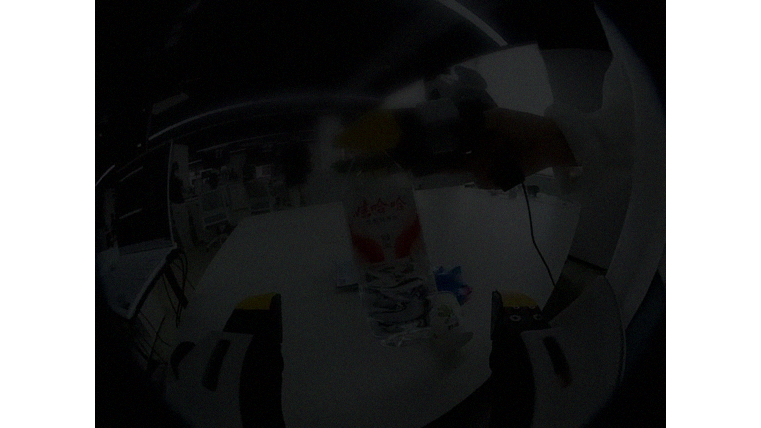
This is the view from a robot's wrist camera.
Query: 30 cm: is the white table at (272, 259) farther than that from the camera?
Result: Yep
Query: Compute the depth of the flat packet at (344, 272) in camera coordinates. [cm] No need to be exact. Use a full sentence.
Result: From the lens, the flat packet at (344, 272) is about 41 cm away.
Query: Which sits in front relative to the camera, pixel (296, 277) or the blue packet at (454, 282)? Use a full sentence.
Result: Of the two, pixel (296, 277) and the blue packet at (454, 282), the one nearest the camera is the blue packet at (454, 282).
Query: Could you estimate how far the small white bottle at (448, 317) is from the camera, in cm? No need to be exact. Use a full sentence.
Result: From the viewpoint of this photo, the small white bottle at (448, 317) is 22 cm away.
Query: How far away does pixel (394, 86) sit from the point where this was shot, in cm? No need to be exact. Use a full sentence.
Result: Seen from the camera, pixel (394, 86) lies at a depth of 376 cm.
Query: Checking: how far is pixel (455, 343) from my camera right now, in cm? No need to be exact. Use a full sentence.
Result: Pixel (455, 343) appears at a camera distance of 20 cm.
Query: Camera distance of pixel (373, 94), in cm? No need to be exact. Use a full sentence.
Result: The photo places pixel (373, 94) at a depth of 425 cm.
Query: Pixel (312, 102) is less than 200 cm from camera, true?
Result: Nope
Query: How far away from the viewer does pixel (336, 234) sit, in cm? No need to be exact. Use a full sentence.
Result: Along the camera's viewing axis, pixel (336, 234) is 67 cm out.
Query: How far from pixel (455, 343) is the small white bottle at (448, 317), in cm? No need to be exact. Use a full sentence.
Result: The vector from the small white bottle at (448, 317) to pixel (455, 343) has a length of 4 cm.
